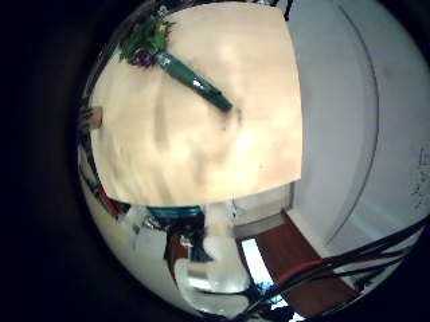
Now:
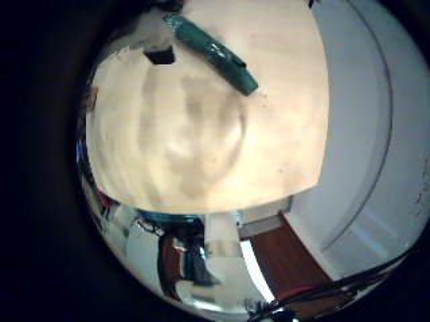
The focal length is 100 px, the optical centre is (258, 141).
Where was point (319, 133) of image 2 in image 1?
[293, 133]
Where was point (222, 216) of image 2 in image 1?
[218, 207]
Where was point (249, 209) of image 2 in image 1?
[251, 208]
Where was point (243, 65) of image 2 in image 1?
[219, 93]
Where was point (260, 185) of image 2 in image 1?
[245, 179]
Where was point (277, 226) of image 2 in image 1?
[280, 223]
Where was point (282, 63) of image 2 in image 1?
[253, 81]
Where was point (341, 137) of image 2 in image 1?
[331, 133]
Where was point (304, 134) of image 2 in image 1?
[278, 136]
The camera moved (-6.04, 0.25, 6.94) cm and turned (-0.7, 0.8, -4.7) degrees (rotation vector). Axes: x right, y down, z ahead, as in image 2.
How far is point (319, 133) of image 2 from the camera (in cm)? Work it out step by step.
In image 1: (293, 133)
Lens distortion: too large to triangulate
Estimated depth: about 26.9 cm
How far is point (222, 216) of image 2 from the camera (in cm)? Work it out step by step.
In image 1: (218, 207)
Lens distortion: too large to triangulate
Estimated depth: about 23.9 cm
